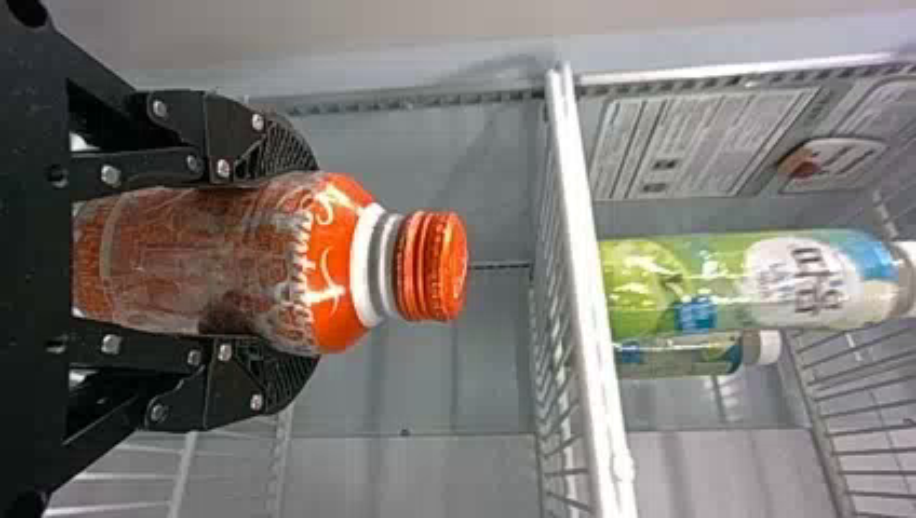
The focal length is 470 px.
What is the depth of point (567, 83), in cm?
26.5
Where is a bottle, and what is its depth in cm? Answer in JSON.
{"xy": [281, 262], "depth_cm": 13.3}
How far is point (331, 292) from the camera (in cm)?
13.7
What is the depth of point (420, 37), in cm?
27.3
